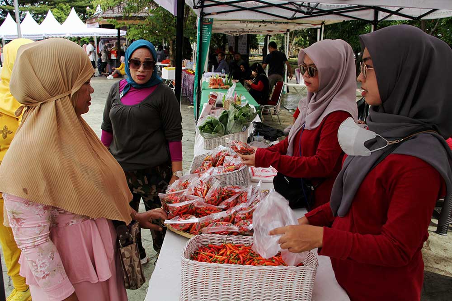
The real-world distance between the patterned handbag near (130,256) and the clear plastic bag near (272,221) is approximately 2 ft.
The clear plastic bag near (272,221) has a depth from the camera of 5 ft.
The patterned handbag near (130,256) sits 6 ft from the camera.
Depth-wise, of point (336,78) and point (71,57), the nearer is point (71,57).
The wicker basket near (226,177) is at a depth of 7 ft.
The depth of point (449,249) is 11 ft.
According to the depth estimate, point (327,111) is 7 ft from the camera.
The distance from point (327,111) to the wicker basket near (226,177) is 2 ft.
